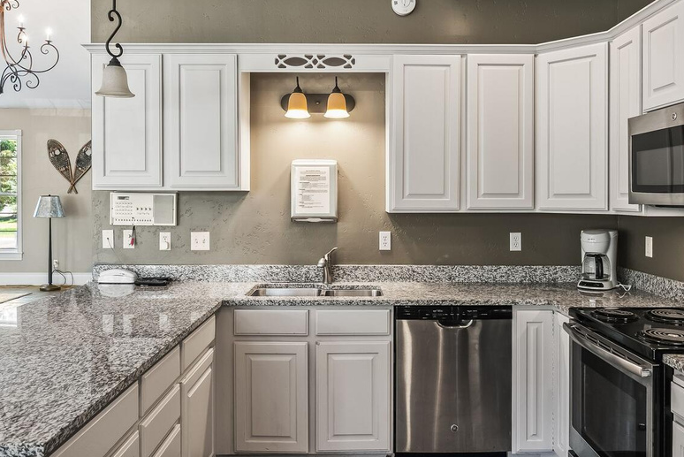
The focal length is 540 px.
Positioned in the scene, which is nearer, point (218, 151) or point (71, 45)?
point (218, 151)

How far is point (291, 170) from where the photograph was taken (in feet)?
11.2

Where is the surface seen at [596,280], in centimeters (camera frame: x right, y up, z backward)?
(146, -30, -304)

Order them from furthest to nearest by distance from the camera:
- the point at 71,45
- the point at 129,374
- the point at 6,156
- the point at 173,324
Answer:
1. the point at 6,156
2. the point at 71,45
3. the point at 173,324
4. the point at 129,374

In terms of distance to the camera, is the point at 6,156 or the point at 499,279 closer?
the point at 499,279

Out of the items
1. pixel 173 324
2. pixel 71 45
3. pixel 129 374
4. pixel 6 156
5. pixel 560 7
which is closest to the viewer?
pixel 129 374

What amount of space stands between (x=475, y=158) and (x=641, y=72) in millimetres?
927

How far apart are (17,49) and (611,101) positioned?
669cm

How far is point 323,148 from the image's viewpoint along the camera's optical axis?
3422 millimetres

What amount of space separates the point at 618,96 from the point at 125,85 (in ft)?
8.12

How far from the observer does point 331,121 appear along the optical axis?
341 cm

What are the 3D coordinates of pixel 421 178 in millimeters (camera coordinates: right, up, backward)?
(457, 290, -3096)

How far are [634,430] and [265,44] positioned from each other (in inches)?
104

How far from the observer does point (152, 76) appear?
312cm

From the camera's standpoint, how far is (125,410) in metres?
1.55

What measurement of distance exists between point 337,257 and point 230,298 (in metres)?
0.86

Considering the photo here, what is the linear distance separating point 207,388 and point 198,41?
211cm

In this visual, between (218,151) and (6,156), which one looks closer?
(218,151)

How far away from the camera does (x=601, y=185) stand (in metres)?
2.90

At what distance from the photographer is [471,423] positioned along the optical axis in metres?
2.79

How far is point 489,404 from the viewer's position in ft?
9.14

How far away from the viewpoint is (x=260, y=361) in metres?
2.80

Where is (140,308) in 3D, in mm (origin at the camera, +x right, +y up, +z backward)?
(-923, -370, -2499)
